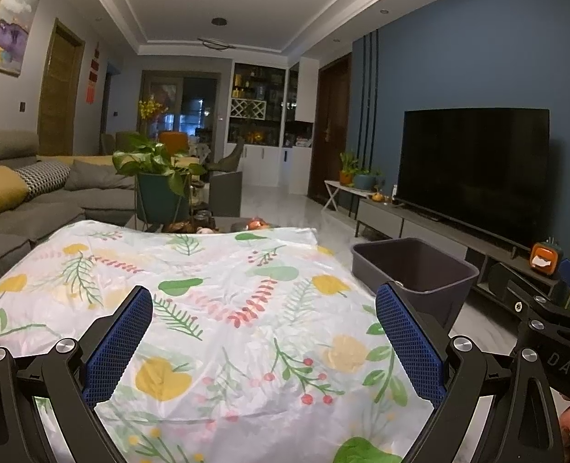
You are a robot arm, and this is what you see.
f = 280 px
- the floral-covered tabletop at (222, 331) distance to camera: 326 mm
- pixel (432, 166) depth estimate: 1939 mm
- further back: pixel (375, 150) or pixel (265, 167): pixel (265, 167)
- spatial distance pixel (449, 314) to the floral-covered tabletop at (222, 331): 419 mm
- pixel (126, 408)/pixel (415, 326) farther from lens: pixel (126, 408)
